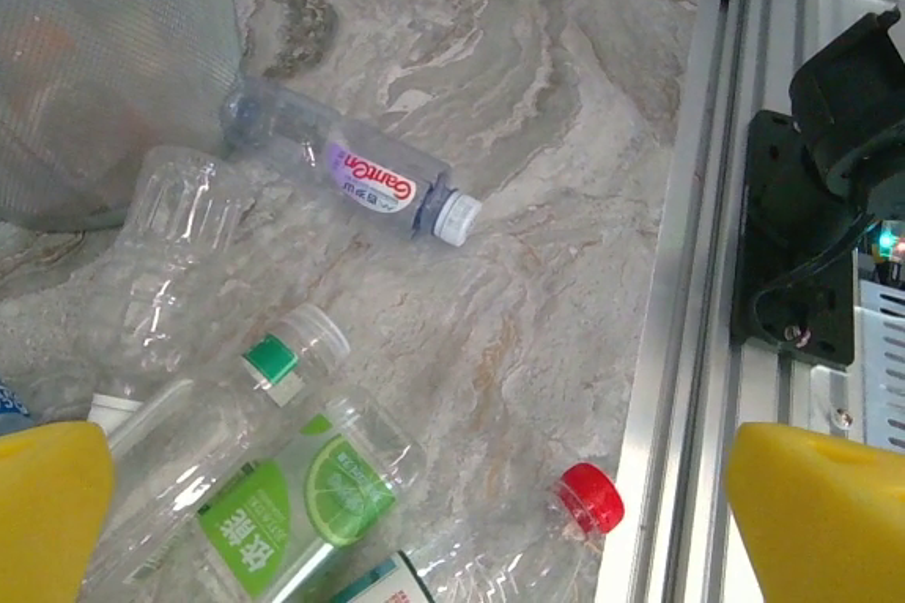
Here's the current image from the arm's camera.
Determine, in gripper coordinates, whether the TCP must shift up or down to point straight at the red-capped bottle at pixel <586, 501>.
down
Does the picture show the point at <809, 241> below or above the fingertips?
above
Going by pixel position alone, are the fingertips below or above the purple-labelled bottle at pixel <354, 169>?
below
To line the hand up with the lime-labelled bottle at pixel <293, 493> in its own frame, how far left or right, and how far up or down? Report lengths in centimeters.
5.5cm to the left, then 15.6cm down
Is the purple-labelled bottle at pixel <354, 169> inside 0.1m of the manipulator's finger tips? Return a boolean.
false
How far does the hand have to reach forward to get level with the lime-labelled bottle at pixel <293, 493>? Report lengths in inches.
5.1in
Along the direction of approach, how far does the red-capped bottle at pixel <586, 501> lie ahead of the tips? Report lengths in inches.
5.4in
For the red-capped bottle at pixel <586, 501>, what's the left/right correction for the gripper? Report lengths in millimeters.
81mm to the right
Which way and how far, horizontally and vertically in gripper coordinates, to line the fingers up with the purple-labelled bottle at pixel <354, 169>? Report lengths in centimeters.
3.8cm to the left, then 6.2cm down
